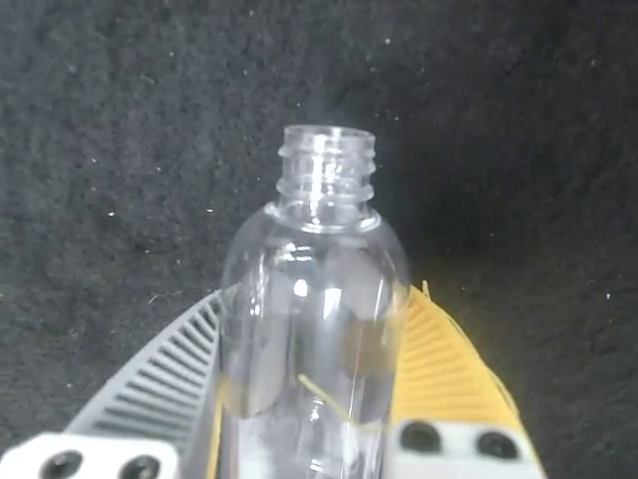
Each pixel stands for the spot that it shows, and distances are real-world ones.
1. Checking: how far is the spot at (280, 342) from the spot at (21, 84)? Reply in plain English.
The direct distance between the spot at (280, 342) and the spot at (21, 84) works out to 9.3 cm.
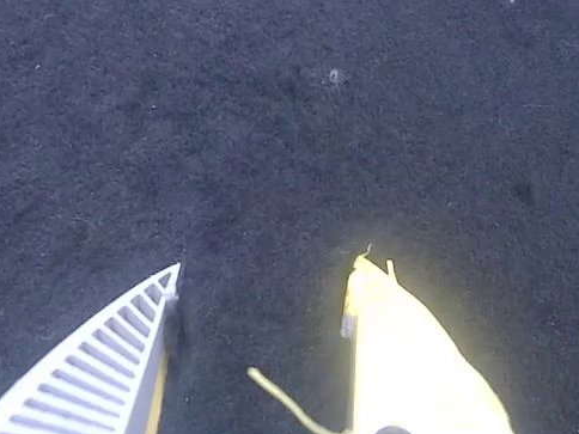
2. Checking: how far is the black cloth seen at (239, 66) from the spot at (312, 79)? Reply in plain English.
The direct distance between the black cloth seen at (239, 66) and the spot at (312, 79) works out to 3.4 cm.
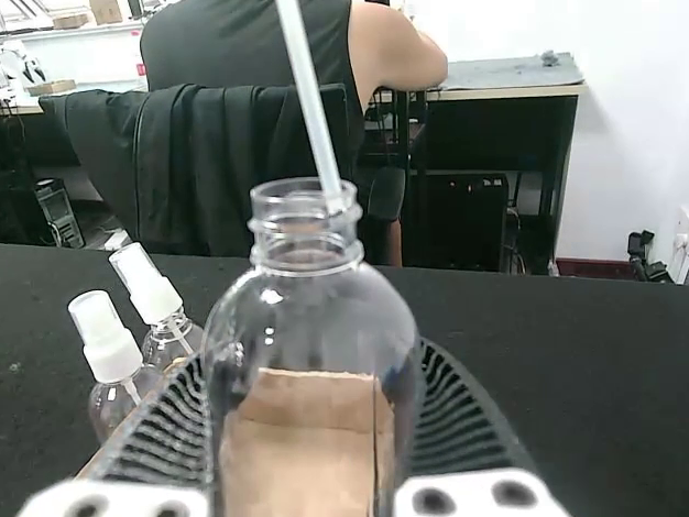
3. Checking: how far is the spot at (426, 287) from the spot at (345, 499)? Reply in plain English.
The direct distance between the spot at (426, 287) and the spot at (345, 499) works out to 34.7 cm.
